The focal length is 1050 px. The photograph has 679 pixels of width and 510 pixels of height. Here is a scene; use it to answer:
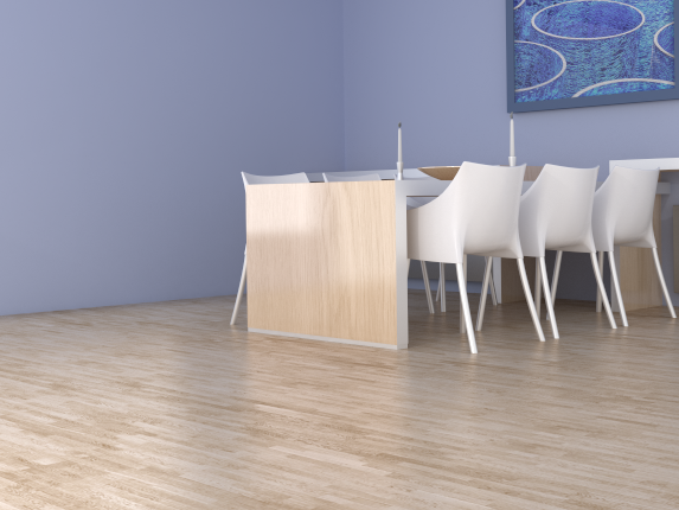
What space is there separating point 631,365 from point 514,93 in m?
3.15

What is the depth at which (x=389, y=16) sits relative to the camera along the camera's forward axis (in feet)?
24.9

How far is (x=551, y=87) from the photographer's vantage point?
652 centimetres

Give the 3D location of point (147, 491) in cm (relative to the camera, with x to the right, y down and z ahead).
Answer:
(-42, 52, 234)

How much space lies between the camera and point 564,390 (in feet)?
11.3

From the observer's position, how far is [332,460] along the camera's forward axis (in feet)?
8.48

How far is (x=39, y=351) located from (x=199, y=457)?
7.09 feet

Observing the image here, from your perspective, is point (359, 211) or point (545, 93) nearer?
point (359, 211)

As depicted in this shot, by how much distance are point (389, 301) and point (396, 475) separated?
6.80 feet

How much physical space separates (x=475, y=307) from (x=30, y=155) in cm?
276

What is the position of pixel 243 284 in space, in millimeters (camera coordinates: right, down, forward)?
(-494, 148, 5445)

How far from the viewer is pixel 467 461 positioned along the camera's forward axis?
255 cm

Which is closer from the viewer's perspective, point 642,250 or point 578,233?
point 578,233

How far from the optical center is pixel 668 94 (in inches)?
234

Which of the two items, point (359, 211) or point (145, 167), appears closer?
point (359, 211)

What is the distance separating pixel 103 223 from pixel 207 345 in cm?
216

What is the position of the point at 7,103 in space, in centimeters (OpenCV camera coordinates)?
(-192, -88, 609)

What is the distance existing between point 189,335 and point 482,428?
2.44 m

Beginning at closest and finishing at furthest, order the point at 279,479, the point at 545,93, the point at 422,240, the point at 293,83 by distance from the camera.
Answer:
the point at 279,479 < the point at 422,240 < the point at 545,93 < the point at 293,83

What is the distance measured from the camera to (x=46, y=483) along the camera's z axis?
2.42 metres

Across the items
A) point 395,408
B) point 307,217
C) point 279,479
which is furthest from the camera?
point 307,217

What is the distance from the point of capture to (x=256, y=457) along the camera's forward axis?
2633 millimetres

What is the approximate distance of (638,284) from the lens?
5.93 m
